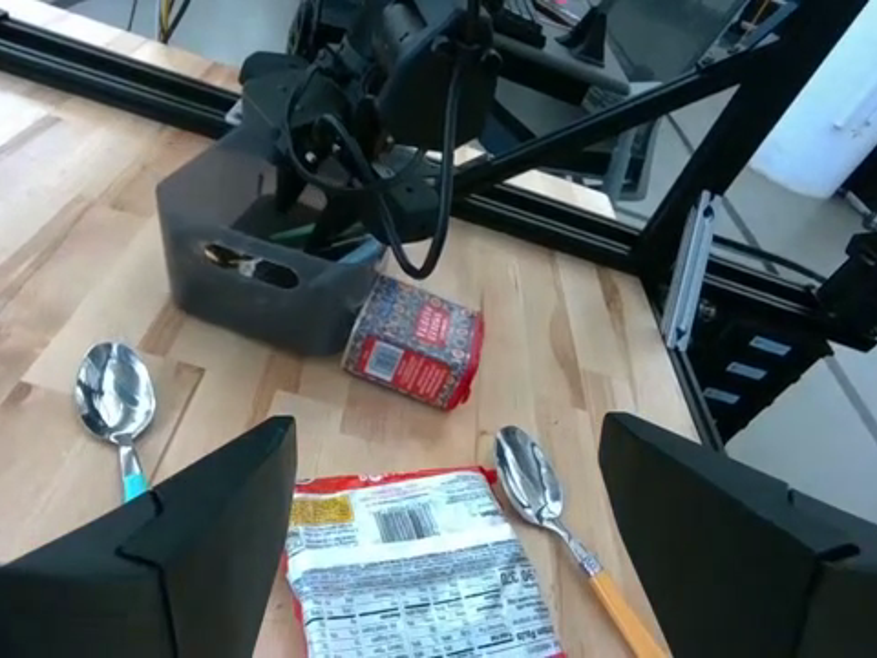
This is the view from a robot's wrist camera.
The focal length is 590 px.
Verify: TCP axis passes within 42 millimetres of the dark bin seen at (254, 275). No.
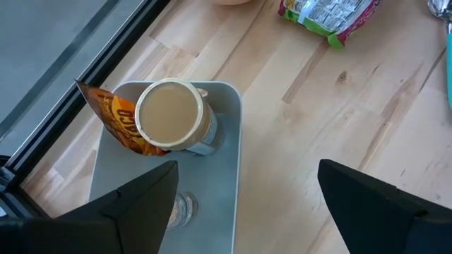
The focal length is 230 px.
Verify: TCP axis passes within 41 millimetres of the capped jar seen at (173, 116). No.
